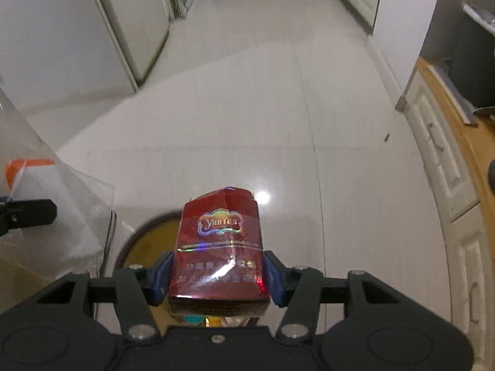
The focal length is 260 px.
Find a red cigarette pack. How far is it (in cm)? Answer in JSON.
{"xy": [218, 246], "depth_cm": 13.5}
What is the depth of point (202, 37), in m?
1.174
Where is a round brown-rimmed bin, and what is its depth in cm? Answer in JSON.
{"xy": [144, 246], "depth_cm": 45.6}
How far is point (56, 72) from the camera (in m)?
0.879
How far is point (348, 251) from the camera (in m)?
0.613
